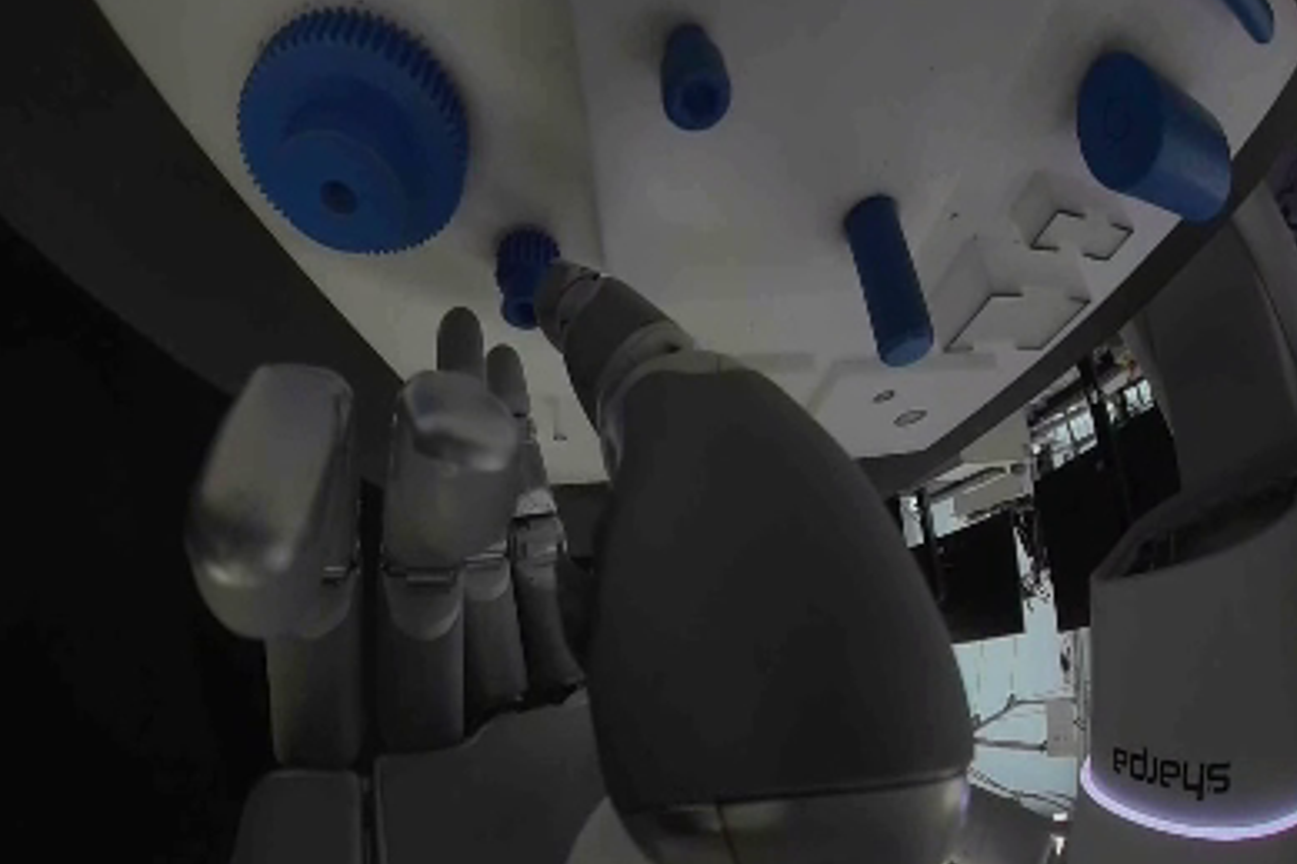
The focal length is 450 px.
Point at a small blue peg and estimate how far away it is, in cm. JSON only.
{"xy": [521, 258], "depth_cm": 13.2}
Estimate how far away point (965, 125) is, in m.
0.08
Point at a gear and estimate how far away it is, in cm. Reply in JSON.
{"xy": [345, 118], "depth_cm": 7.8}
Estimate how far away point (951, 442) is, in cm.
34.4
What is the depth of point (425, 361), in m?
0.20
